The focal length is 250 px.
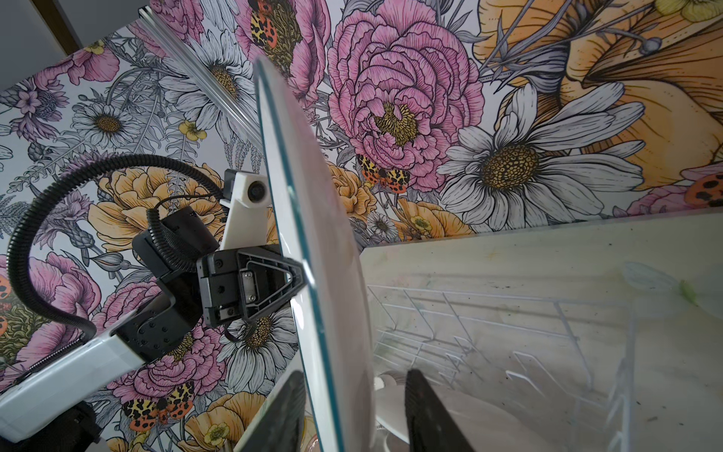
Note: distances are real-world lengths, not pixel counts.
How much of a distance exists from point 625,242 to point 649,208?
0.234 feet

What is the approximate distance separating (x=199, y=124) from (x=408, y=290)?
2.539 ft

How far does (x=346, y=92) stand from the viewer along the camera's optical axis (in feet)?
1.785

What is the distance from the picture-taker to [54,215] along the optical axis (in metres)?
0.606

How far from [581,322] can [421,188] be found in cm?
38.2

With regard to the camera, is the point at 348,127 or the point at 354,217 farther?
the point at 354,217

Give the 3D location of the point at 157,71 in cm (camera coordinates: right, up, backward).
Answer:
(-57.0, 45.5, -73.3)

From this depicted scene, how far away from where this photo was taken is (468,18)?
0.338m

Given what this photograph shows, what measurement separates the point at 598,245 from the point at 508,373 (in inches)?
9.08

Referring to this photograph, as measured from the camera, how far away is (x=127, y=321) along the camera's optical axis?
29.2 centimetres

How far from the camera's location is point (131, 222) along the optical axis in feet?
2.231

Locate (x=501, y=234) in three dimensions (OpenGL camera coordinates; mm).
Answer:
(311, 8, -534)

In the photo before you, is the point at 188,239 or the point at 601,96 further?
the point at 601,96

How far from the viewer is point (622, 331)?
0.984ft

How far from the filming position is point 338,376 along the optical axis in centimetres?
10.4

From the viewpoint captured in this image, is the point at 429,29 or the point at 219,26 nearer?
the point at 429,29

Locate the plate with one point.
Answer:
(320, 234)

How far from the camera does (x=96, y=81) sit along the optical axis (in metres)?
0.662
